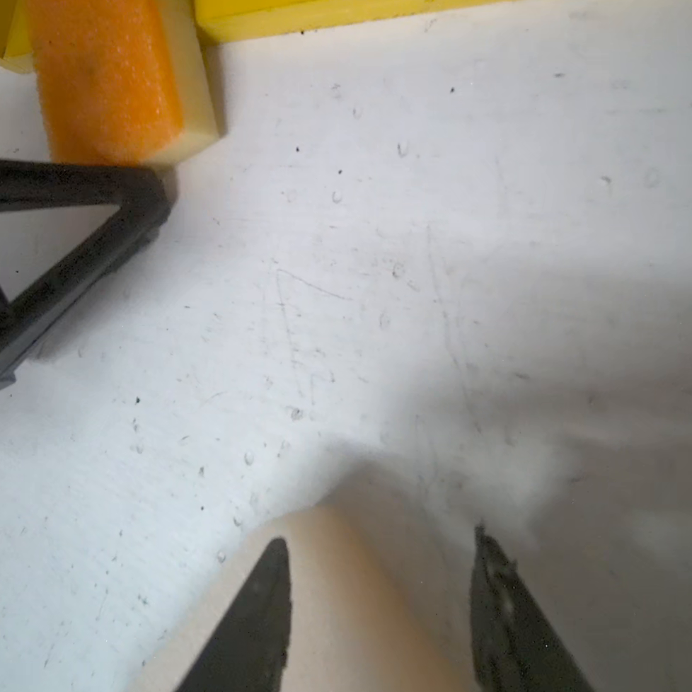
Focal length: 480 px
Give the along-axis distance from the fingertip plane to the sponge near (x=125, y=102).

11.4 cm

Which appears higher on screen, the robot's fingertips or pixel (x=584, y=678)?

the robot's fingertips

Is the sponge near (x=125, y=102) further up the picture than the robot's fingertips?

yes

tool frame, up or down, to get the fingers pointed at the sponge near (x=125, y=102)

up

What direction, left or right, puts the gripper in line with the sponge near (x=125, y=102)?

left

